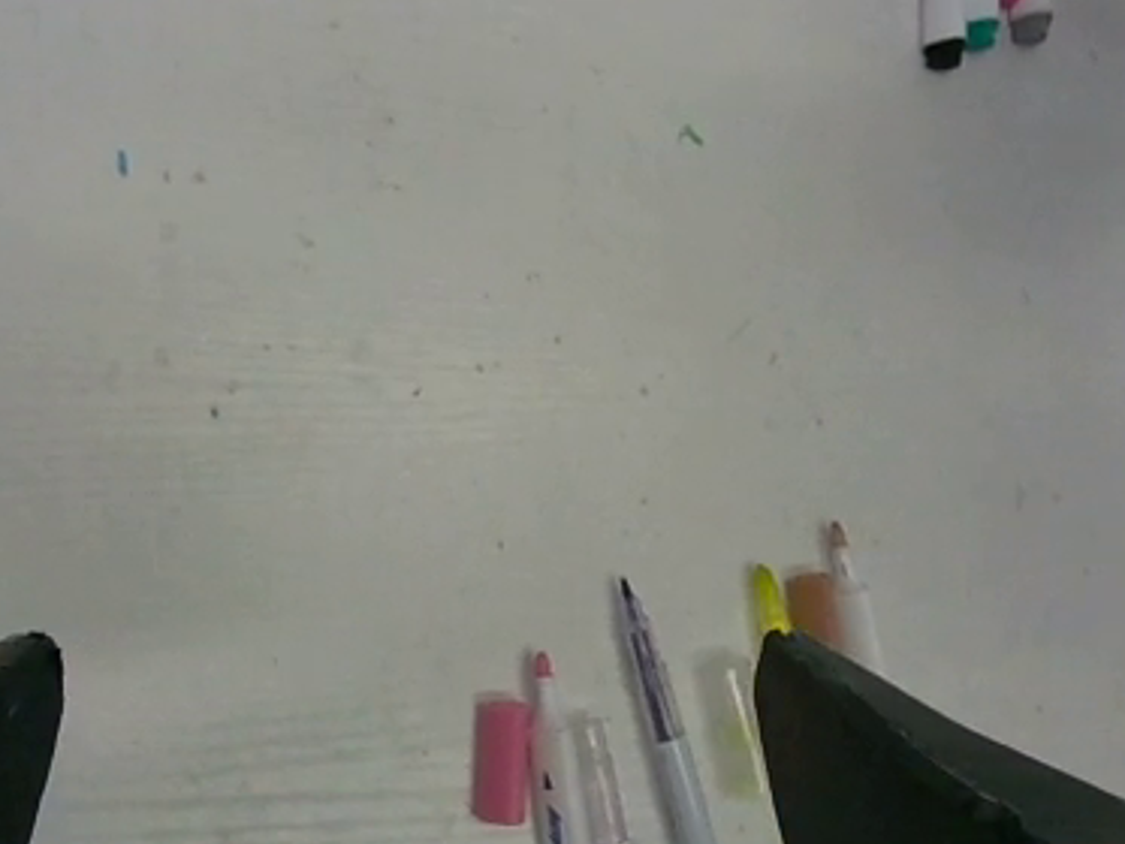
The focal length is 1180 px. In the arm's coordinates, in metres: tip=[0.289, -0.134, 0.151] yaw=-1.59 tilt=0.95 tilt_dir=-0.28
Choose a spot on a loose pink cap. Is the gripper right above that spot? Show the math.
Loose pink cap: pixel (499, 755)
Spot straight below the gripper: (242, 601)
Gap right in the picture ≈ 0.066 m
Gap up in the picture ≈ -0.041 m
Picture right, in the arm's axes = (cos(yaw), sin(yaw)) = (cos(-1.59), sin(-1.59)) = (-0.019, -1.000)
Picture up, in the arm's axes = (-sin(yaw), cos(yaw)) = (1.000, -0.019)
Move = gap right · picture right + gap up · picture up = 0.066 · (-0.019, -1.000) + (-0.041) · (1.000, -0.019) = (-0.042, -0.065) m
Target = tip + move = (0.289, -0.134) + (-0.042, -0.065) = (0.247, -0.199) m
Distance to move = √((-0.042)² + (-0.065)²) = 0.077 m
Lined up (within 0.02 m)? 0.077 ≥ 0.02, so no
